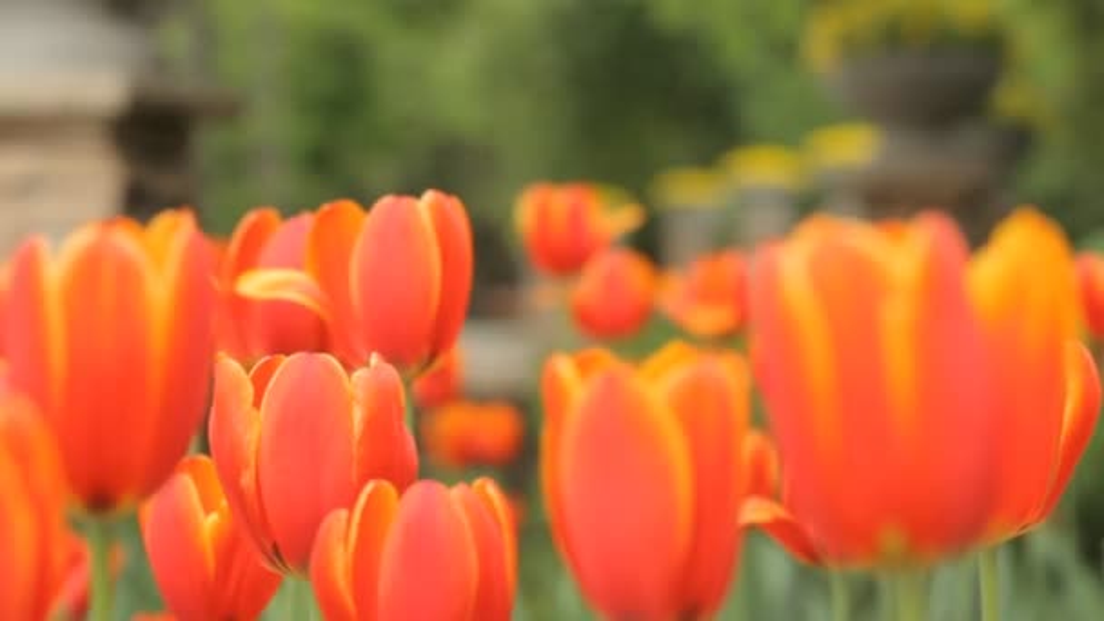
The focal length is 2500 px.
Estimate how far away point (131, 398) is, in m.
0.525
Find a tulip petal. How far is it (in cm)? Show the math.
Location: (178, 342)
Endpoints: (160, 483), (186, 211)
Span in pixels = √((186 - 160)² + (483 - 211)²) = 273 px
True span ≈ 5.8 cm
Depth = focal length · true span / span in pixels = 2500 · 5.8 / 273 = 53.1 cm
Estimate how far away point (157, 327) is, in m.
0.529
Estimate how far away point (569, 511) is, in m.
0.512
